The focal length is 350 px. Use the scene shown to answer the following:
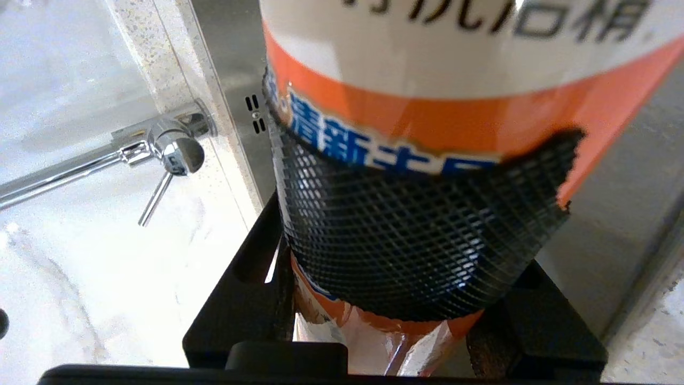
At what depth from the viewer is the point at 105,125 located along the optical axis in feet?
1.33

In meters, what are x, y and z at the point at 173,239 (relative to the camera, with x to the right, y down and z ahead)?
(-0.268, 0.067, 0.546)

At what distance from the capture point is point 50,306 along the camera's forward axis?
485 mm

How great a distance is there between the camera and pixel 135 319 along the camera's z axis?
0.58 meters

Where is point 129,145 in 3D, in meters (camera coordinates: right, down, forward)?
(-0.237, -0.057, 0.380)

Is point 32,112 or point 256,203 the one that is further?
point 256,203

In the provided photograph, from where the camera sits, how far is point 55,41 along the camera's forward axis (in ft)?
1.15

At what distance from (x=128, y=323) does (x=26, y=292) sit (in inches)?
6.04

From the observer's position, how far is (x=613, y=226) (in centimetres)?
35.8

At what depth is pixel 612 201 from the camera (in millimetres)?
350

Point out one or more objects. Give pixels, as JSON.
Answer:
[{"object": "detergent bottle", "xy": [427, 133]}]

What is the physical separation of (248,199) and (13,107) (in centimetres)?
26.6

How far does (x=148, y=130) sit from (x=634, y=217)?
0.51 metres

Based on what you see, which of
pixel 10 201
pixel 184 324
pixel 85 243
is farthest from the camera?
pixel 184 324

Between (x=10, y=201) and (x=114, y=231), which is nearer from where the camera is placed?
(x=10, y=201)

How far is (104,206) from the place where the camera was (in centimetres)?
45.8

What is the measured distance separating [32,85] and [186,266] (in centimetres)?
33.3

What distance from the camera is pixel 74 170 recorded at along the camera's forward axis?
1.166 ft
